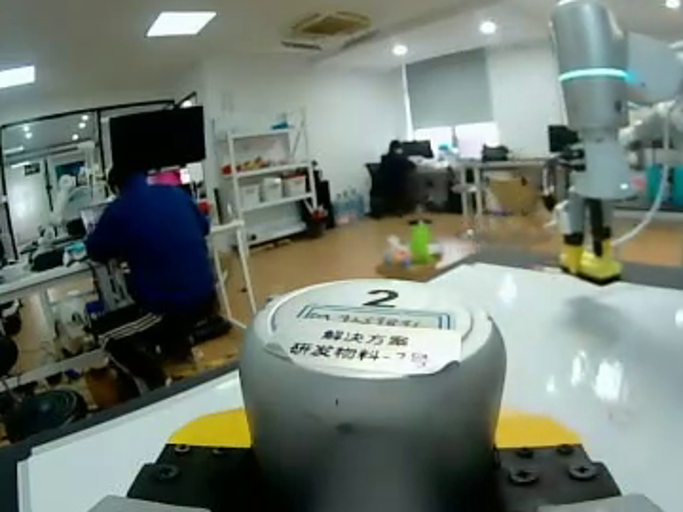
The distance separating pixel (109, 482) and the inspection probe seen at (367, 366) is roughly 40.0 centimetres.
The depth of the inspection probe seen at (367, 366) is 6.4 centimetres.
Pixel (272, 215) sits 518.8 centimetres from the camera.
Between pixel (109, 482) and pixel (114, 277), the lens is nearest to pixel (109, 482).
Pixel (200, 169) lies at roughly 486.0 centimetres from the camera.
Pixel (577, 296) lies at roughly 58.5 centimetres from the camera.
